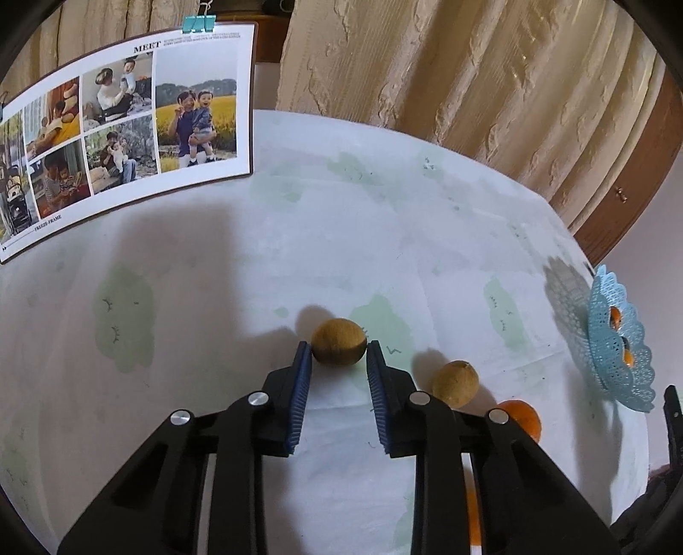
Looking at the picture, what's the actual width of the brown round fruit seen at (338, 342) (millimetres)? Approx. 27 millimetres
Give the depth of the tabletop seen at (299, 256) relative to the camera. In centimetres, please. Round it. Approx. 17 centimetres
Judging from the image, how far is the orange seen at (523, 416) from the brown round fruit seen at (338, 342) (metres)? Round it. Approx. 0.11 metres
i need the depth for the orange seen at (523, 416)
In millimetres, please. Approx. 102 millimetres
